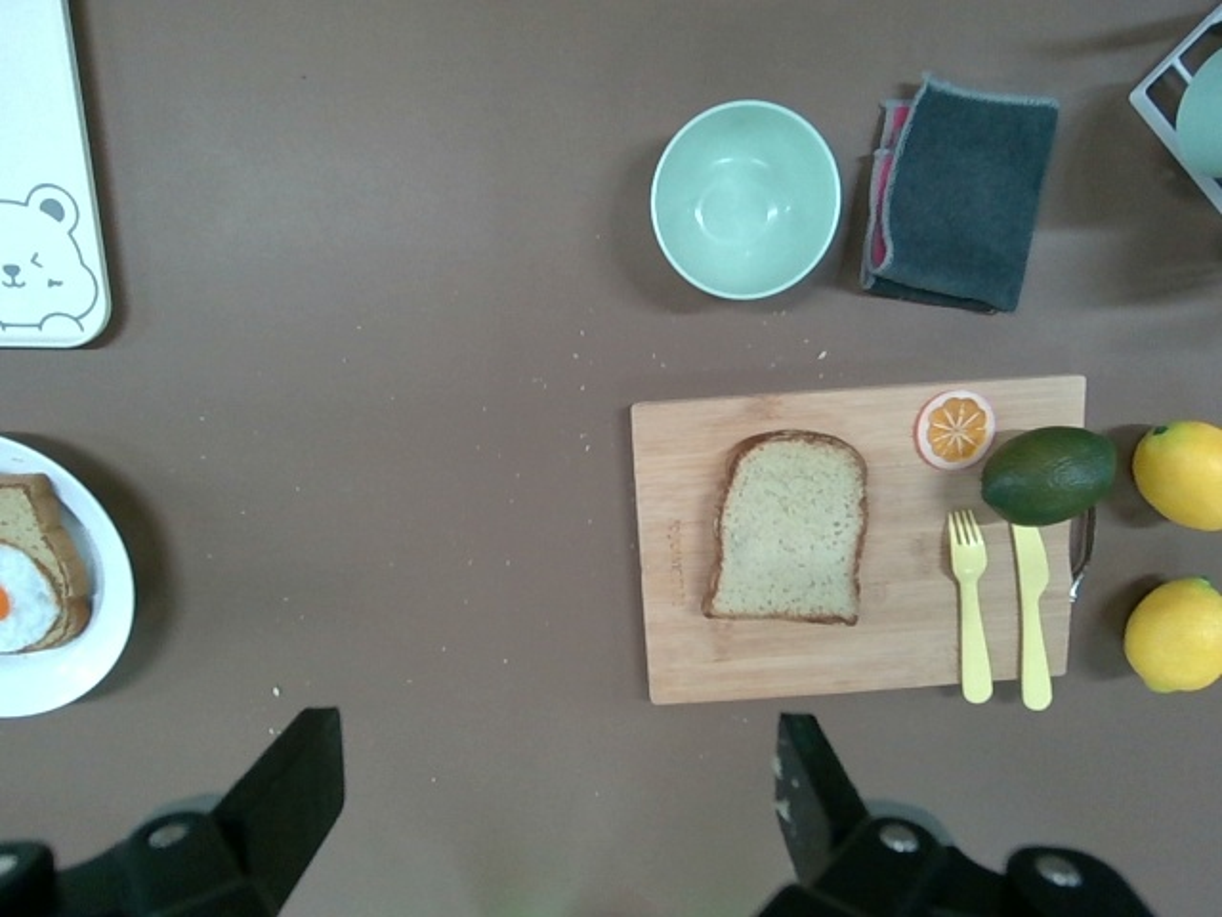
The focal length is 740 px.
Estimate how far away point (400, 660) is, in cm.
58.9
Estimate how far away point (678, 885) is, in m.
0.64
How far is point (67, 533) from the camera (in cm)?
54.6
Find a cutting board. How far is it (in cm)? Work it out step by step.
Position in the image: (902, 644)
Edge pixels: (856, 389), (877, 689)
Span in the image = sqrt((877 - 856)**2 + (689 - 389)**2) = 301 px
Actual span ~ 23.7 cm
Distance from the camera = focal length * actual span / span in the image = 740 * 23.7 / 301 = 58.3 cm
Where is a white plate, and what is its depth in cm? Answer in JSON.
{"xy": [48, 679], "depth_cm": 57.3}
